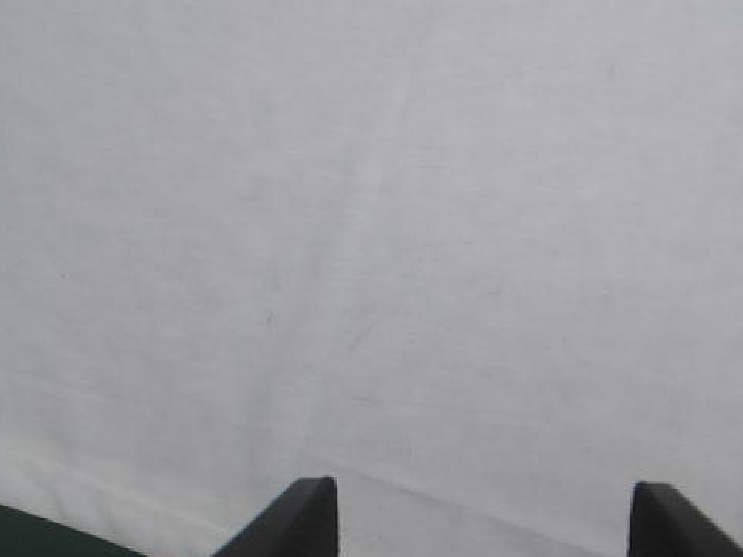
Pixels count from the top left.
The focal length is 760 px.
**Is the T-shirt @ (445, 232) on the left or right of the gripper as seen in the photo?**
Easy: left.

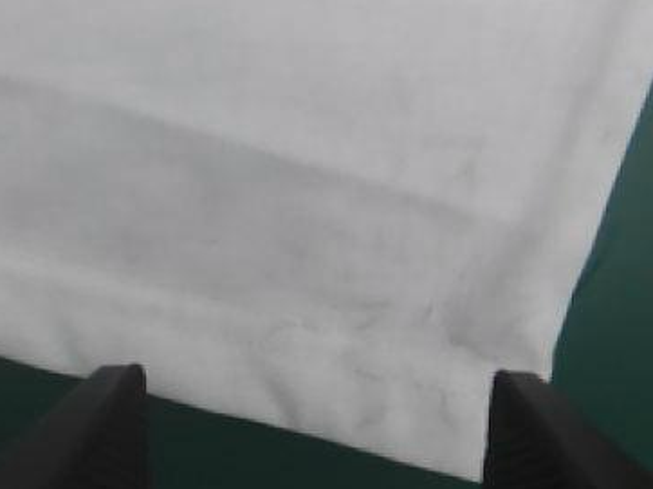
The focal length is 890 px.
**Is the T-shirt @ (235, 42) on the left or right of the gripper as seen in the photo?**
Easy: left.

